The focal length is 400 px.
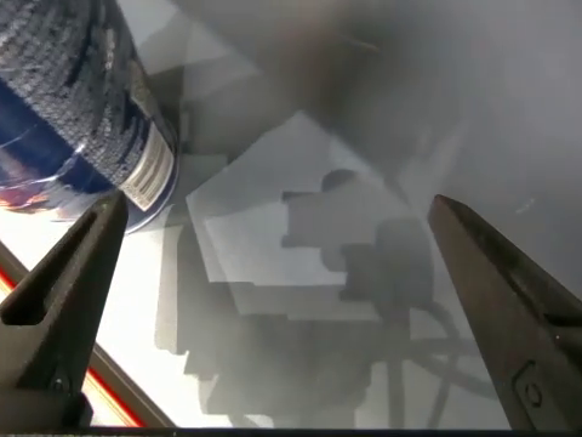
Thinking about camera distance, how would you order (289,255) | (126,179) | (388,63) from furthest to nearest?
(388,63) → (289,255) → (126,179)

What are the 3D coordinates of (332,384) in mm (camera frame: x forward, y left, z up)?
(175, -18, -73)

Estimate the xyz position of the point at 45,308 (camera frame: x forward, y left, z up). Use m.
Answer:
(0.077, 0.051, -0.019)

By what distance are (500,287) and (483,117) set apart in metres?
0.15

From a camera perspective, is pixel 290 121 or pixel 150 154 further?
pixel 290 121

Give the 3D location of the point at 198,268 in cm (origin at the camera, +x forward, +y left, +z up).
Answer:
(17.9, 4.3, -2.3)

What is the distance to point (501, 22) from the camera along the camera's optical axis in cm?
23.5

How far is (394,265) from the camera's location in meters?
0.19

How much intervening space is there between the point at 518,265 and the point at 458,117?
0.470 ft

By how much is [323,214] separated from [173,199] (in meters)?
0.07

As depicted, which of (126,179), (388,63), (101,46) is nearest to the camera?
(101,46)

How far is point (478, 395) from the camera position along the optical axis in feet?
0.60

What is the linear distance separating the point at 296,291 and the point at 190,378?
0.06 metres

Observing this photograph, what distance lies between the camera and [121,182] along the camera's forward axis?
121 mm

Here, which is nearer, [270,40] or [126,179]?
[126,179]

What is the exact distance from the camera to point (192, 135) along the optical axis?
0.19 m

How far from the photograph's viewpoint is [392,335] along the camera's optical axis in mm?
184

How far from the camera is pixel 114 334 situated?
16.8 cm

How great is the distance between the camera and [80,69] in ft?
0.25

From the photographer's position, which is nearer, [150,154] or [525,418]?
[525,418]

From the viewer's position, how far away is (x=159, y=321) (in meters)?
0.17

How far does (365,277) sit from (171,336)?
0.09 metres

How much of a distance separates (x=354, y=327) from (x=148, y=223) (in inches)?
4.15
